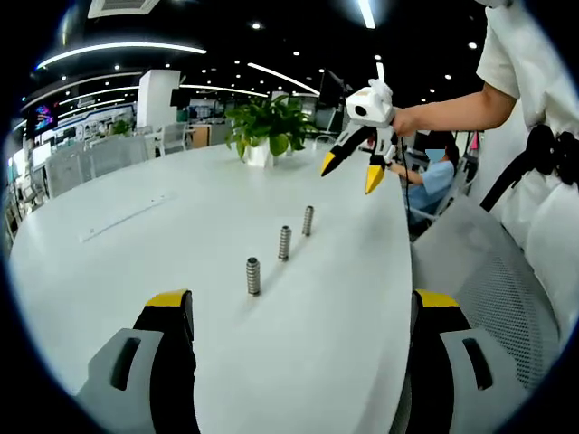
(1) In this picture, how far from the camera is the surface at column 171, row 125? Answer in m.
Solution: About 2.334m.
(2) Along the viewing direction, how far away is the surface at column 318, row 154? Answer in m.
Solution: 1.198m from the camera.
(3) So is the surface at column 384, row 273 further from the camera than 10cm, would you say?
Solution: yes
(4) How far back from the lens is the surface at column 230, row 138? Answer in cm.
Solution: Roughly 76.5cm from the viewpoint.
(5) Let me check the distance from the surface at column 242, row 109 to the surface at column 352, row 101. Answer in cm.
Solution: About 58.0cm.
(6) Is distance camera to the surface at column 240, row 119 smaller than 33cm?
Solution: no
